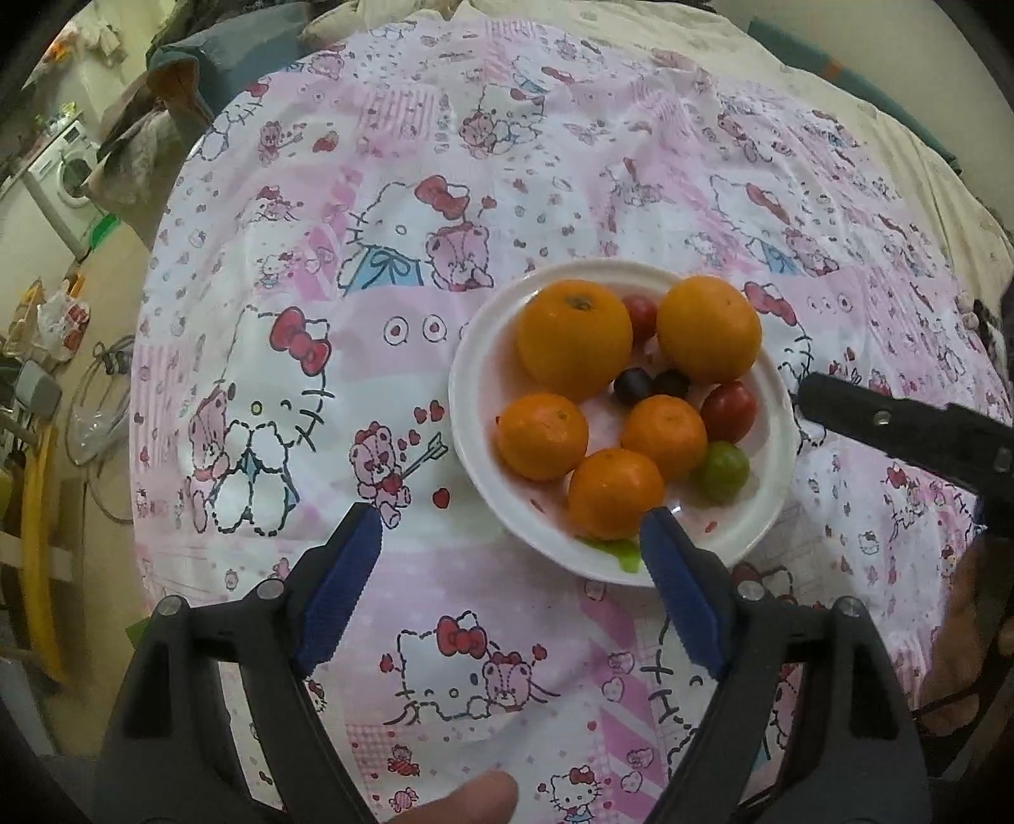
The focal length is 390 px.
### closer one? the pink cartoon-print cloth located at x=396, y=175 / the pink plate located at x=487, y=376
The pink plate

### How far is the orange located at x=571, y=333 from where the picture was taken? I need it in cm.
18.2 cm

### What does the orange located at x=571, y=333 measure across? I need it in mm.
58 mm

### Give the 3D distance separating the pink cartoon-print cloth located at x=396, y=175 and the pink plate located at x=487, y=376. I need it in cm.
22.2 cm

